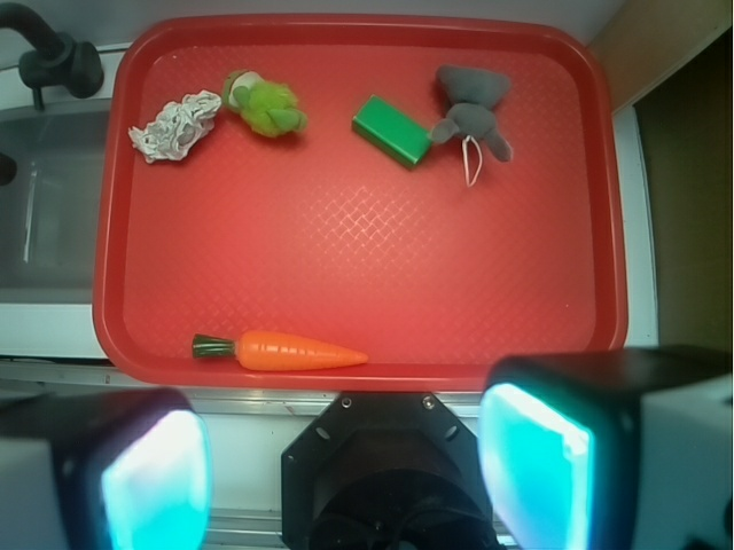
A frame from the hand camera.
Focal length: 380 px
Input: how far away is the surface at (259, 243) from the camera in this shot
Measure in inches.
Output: 11.6 inches.
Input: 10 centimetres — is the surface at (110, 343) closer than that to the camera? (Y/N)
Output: N.
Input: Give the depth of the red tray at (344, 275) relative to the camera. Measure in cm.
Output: 29.5 centimetres.
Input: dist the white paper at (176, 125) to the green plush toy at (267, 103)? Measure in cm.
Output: 6.8 centimetres.
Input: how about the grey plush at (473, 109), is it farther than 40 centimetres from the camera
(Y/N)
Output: N.
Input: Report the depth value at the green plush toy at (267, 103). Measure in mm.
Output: 268 millimetres.
